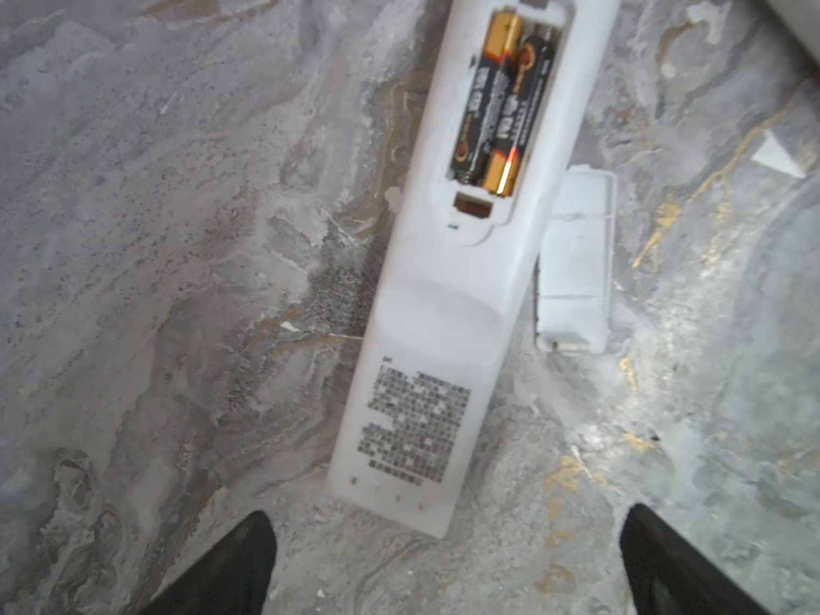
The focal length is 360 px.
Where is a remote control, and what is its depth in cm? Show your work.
Location: (444, 322)
Opposite edges: (396, 217), (535, 262)
Apparent size = sqrt((535 - 396)^2 + (262 - 217)^2) = 146 px
Physical size ≈ 4.7 cm
Depth = focal length * physical size / apparent size = 360 * 4.7 / 146 = 11.6 cm
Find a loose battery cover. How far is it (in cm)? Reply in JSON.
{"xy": [576, 267], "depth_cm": 13.2}
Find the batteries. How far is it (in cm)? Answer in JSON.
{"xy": [500, 92], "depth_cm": 11.1}
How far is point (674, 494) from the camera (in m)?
0.142
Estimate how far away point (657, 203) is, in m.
0.129
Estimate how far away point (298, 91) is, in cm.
13.2
